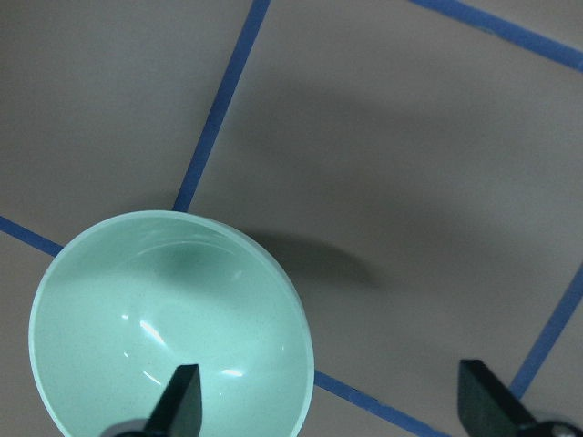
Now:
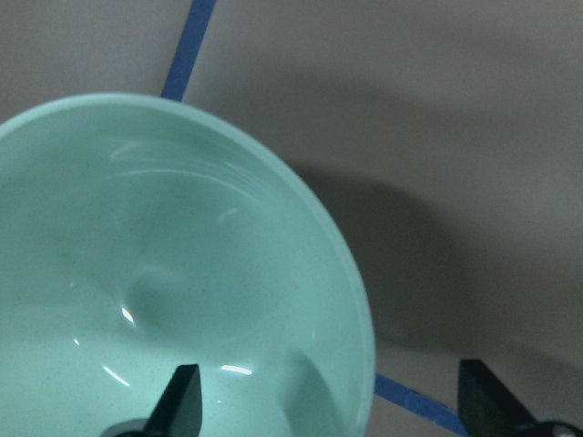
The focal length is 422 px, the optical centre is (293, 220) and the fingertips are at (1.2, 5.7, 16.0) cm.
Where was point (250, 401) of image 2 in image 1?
[241, 394]
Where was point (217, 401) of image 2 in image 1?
[218, 394]
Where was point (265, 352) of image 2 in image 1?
[251, 361]
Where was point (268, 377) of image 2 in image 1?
[253, 378]
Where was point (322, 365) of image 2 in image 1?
[290, 371]
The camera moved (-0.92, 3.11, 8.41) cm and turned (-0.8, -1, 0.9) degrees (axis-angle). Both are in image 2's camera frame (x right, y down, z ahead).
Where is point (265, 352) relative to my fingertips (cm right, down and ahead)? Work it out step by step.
Same point in image 1: (251, 361)
Lens distortion: small
Without the rotation = (251, 361) rotated by (0.8, 1, -0.9) degrees = (261, 355)
Parallax in x = 261 - 265 = -4 px, too small to triangulate
Depth by eye: about 18.2 cm
Right of the camera = (x - centre x) * depth / focal length = (265 - 293) * 18.2 / 422 = -1.2 cm
Down from the camera = (y - centre y) * depth / focal length = (352 - 220) * 18.2 / 422 = 5.7 cm
From the fingertips = (right, down, depth) - fingertips = (-1.2, 5.7, 18.2) - (1.2, 5.7, 16.0) = (-2.4, 0.0, 2.2) cm
Between the fingers? no
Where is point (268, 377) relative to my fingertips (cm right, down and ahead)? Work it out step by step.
Same point in image 1: (253, 378)
Lens distortion: small
Without the rotation = (253, 378) rotated by (0.8, 1, -0.9) degrees = (263, 372)
Parallax in x = 263 - 268 = -5 px, too small to triangulate
Depth by eye: about 18.0 cm
Right of the camera = (x - centre x) * depth / focal length = (268 - 293) * 18.0 / 422 = -1.1 cm
Down from the camera = (y - centre y) * depth / focal length = (377 - 220) * 18.0 / 422 = 6.7 cm
From the fingertips = (right, down, depth) - fingertips = (-1.1, 6.7, 18.0) - (1.2, 5.7, 16.0) = (-2.3, 1.0, 2.0) cm
Between the fingers? no
